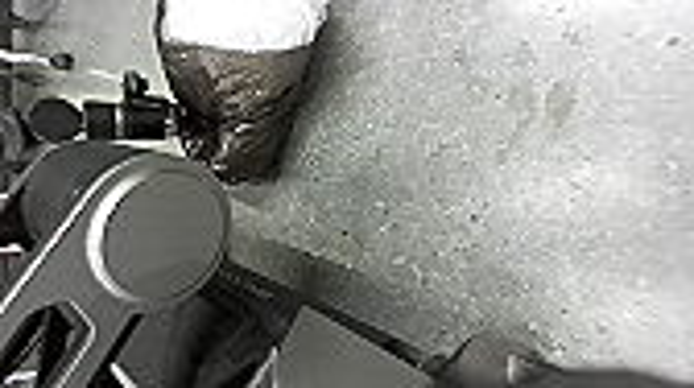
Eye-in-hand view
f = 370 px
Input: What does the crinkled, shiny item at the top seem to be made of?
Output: It seems to be made of thin plastic or foil.
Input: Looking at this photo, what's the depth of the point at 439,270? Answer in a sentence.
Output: The point at 439,270 lies at roughly 47.0 cm from the camera.
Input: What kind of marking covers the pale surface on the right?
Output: It is speckled with small dark and light flecks.
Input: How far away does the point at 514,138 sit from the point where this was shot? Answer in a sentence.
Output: The point at 514,138 is at a depth of 41.5 cm.
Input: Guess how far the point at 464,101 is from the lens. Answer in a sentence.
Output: The camera sees the point at 464,101 at a depth of 45.0 cm.
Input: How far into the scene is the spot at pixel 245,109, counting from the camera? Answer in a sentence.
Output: Along the camera's viewing axis, the spot at pixel 245,109 is 52.7 cm out.
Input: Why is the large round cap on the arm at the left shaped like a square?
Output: It isn't square; the large cap on the arm is round.
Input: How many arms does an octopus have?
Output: An octopus has eight arms.
